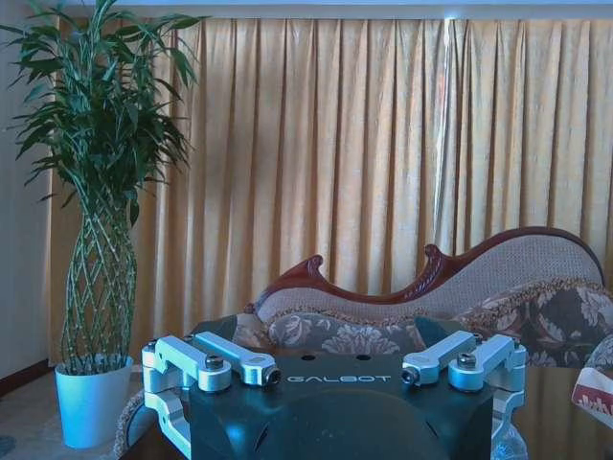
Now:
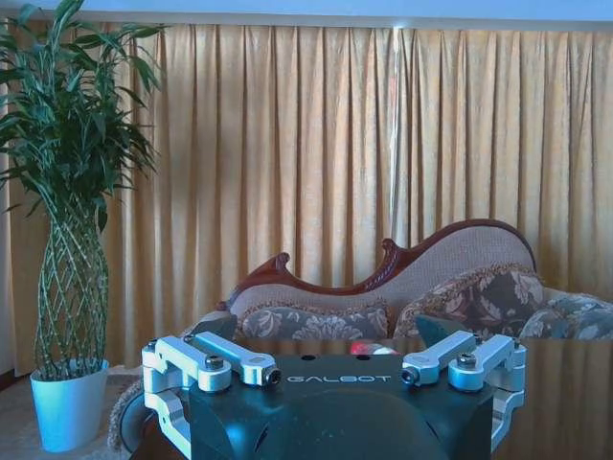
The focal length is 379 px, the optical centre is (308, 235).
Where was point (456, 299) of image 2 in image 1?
[509, 315]
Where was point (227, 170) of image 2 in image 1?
[262, 167]
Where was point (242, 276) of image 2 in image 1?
[273, 278]
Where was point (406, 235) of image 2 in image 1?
[451, 242]
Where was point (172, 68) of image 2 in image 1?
[212, 63]
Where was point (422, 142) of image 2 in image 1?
[473, 142]
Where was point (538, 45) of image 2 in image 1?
[611, 35]
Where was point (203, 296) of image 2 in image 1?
[233, 297]
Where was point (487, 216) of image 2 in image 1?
[544, 224]
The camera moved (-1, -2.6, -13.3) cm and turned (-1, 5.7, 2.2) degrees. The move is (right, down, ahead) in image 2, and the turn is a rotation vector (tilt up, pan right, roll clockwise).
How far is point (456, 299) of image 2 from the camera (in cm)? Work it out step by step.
Match in image 1: (509, 315)
Lens distortion: small
With the camera's turn undone = (509, 315) rotated by (1, -5.7, -2.2) degrees = (465, 298)
Shift in x = 465 - 456 = 9 px, too small to triangulate
Estimated depth ≈ 174.1 cm
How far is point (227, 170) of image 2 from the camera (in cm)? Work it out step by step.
Match in image 1: (262, 167)
Lens distortion: small
With the camera's turn undone = (262, 167) rotated by (1, -5.7, -2.2) degrees = (220, 161)
Shift in y = 161 - 170 = -9 px, too small to triangulate
Estimated depth ≈ 250.3 cm
